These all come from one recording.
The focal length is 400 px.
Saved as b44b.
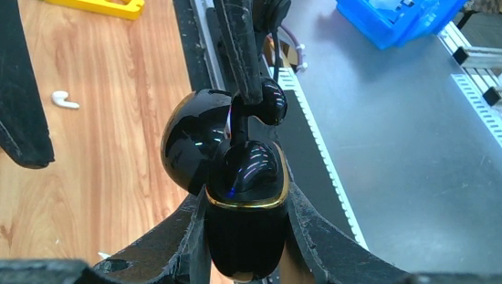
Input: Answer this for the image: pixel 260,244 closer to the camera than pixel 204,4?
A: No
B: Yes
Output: B
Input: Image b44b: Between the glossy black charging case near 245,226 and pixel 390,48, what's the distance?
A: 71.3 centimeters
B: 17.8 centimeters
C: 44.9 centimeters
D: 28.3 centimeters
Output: A
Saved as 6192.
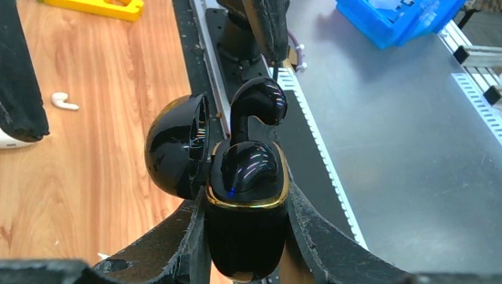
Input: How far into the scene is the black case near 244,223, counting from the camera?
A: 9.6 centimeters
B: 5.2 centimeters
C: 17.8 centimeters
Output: A
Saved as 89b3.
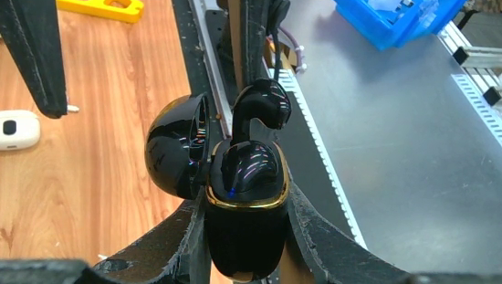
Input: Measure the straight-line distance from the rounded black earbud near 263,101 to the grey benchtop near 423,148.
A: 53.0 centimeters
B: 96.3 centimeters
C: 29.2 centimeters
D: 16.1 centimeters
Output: A
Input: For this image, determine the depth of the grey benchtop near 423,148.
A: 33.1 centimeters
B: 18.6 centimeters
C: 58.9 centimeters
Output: C
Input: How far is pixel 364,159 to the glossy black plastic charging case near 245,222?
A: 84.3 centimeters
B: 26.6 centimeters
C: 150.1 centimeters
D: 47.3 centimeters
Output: D
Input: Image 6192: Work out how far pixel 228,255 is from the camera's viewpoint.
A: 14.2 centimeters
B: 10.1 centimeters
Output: B
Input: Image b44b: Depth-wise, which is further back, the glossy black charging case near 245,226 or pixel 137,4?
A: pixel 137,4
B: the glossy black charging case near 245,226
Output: A
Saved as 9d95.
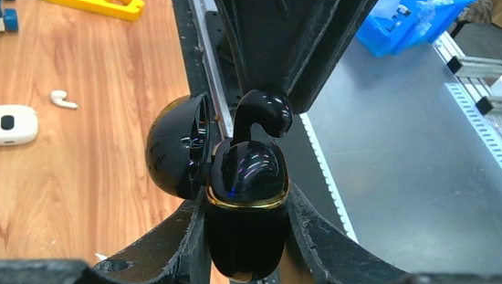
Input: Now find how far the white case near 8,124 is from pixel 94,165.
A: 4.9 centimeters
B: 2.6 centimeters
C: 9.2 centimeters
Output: C
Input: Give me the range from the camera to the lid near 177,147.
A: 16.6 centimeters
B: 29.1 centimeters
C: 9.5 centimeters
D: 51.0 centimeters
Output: C
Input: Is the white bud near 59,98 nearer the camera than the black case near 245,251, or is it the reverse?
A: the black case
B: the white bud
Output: A
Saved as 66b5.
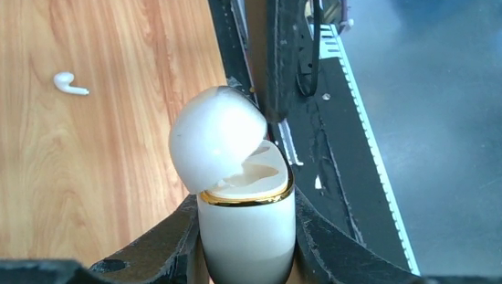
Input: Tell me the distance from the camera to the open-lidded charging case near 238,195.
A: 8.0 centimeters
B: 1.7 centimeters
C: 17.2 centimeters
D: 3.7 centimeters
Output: A
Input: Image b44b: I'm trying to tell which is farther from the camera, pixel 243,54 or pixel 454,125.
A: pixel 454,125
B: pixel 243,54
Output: A
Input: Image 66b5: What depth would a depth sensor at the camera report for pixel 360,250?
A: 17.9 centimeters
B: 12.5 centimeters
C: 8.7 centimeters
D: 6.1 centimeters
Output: C
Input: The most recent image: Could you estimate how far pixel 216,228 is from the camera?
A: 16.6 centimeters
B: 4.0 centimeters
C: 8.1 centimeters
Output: C
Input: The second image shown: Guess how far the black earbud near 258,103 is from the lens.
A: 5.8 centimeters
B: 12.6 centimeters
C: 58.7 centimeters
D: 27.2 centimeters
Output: B
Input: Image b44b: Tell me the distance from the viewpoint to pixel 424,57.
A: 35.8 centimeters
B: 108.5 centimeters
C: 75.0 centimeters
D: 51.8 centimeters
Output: C
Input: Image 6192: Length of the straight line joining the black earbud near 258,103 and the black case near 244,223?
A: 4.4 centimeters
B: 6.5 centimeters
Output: A
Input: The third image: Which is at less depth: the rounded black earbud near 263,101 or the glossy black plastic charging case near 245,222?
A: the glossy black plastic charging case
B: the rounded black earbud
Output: A
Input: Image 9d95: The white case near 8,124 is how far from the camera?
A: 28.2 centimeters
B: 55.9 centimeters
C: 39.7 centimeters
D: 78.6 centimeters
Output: C
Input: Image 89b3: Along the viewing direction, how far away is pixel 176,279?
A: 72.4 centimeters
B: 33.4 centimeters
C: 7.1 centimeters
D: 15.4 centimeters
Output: C
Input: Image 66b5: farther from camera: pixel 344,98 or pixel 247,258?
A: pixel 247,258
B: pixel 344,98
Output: B
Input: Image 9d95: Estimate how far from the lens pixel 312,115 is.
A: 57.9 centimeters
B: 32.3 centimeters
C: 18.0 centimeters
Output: A
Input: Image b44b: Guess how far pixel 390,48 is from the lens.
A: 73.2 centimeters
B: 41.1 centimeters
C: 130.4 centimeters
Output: A
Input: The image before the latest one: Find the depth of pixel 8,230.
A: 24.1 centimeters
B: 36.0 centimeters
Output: B
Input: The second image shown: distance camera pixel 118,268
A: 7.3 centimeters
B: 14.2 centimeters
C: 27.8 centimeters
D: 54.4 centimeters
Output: A
